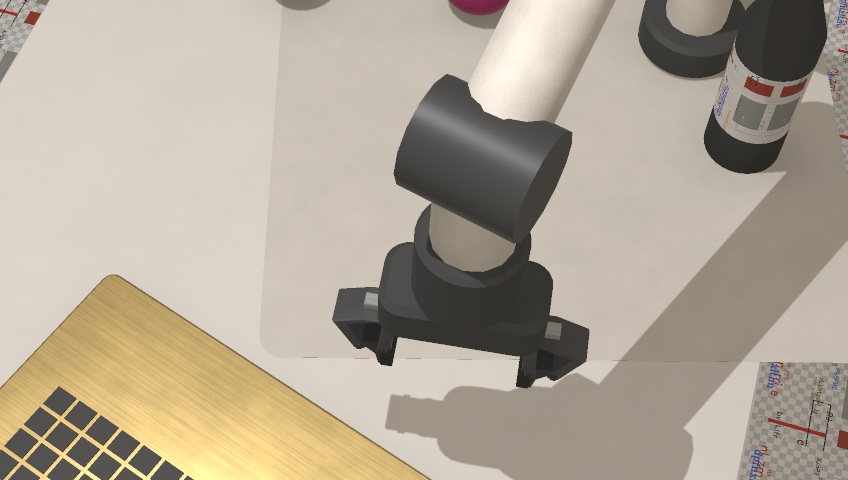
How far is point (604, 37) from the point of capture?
1.145 meters

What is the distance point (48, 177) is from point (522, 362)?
41.6 cm

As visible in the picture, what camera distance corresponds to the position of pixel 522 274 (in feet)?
2.537

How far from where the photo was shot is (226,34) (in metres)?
1.138

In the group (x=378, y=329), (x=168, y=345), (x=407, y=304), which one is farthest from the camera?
(x=168, y=345)

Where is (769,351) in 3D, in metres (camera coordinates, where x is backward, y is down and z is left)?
(-0.995, 0.080, -0.248)

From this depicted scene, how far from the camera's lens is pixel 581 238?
3.418 ft

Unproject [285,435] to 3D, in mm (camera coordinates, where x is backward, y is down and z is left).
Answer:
(-940, 133, 94)

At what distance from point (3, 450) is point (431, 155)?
41.6 centimetres

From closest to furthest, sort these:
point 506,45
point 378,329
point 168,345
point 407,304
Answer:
point 506,45 → point 407,304 → point 378,329 → point 168,345

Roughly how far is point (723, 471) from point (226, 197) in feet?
1.367

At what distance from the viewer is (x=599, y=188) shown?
1066mm

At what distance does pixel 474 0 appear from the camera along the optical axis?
1112 millimetres

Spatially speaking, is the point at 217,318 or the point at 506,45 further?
the point at 217,318

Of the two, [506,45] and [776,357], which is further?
[776,357]

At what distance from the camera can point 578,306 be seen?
1.011 meters

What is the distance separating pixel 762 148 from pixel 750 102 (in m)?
0.056

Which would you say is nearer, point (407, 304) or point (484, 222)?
point (484, 222)

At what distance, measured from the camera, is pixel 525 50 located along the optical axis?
687 mm

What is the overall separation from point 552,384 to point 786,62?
0.908 feet

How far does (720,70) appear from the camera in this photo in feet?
3.676

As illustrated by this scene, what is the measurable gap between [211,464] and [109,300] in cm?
15.0

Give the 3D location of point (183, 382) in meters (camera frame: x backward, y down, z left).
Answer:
(-0.959, 0.099, 0.166)
